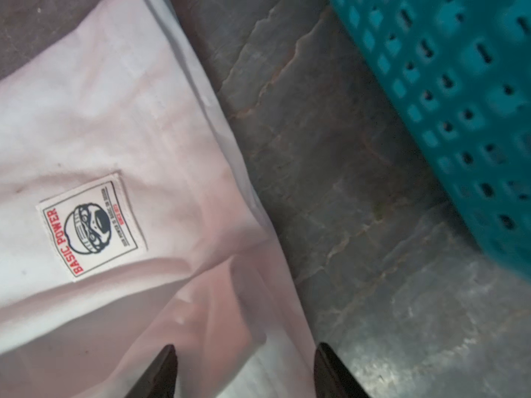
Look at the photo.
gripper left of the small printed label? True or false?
False
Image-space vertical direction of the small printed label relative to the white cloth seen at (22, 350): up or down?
Up
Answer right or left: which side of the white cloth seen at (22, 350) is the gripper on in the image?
Right
